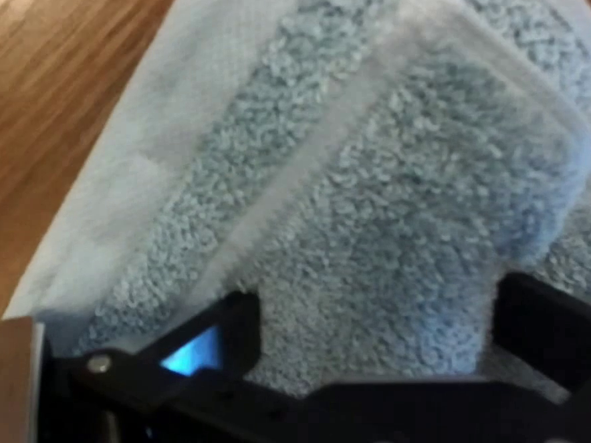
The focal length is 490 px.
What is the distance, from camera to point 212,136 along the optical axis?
120 mm

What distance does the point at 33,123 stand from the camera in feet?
0.37

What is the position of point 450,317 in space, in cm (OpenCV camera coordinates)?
(4.3, 2.7, 13.8)

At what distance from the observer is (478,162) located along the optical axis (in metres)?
0.12

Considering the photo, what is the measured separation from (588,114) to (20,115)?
139 millimetres

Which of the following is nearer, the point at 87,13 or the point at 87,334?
the point at 87,13

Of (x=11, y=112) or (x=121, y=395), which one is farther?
(x=11, y=112)

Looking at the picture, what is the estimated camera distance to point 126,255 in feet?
0.41

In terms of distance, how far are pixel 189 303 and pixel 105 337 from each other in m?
0.02

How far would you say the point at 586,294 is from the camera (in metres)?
0.14

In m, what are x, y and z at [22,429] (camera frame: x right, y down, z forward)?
(-0.045, 0.034, 0.079)

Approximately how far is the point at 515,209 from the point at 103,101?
10.5 cm

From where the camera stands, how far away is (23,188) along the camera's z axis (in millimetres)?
118

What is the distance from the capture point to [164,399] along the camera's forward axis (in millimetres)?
84

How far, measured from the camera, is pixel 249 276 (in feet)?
0.43

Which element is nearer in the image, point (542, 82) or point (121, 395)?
point (121, 395)

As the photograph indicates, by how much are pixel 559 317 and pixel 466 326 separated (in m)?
0.03

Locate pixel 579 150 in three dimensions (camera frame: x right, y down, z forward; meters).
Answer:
(0.071, -0.018, 0.125)

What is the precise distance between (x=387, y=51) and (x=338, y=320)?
7.2 cm

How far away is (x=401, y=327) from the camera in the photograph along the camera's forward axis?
0.453ft

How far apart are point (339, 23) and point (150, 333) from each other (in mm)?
93
